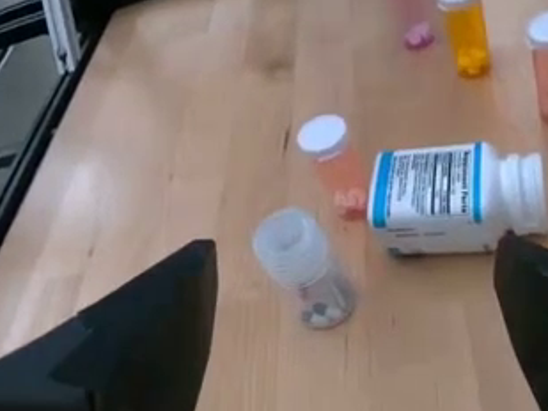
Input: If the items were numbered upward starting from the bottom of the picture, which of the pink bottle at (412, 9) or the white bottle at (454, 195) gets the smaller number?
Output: the white bottle
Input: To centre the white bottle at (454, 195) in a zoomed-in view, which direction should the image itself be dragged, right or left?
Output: left
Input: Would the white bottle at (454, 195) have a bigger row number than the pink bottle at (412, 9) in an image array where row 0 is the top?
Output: yes
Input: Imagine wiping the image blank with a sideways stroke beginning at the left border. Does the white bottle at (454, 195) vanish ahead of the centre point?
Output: no
